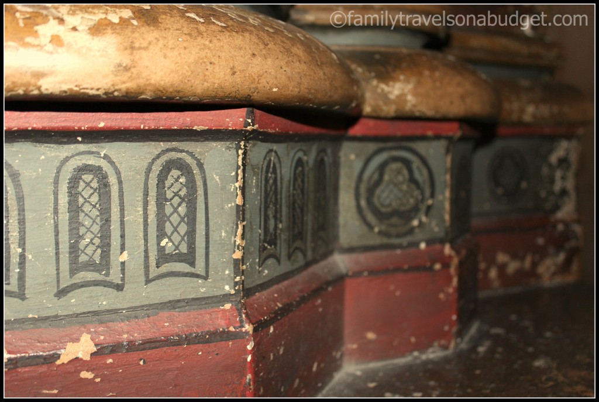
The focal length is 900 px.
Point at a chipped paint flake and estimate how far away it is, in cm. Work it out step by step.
Position in the image: (78, 350)
Edge pixels: (55, 362), (93, 342)
Span in the image = √((93 - 55)² + (362 - 342)²) = 43 px
Real span ≈ 2.3 cm
Distance = focal length · real span / span in the image = 900 · 2.3 / 43 = 48.1 cm
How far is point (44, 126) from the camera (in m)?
0.47
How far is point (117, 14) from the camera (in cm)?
46.7
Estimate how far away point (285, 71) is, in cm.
51.4
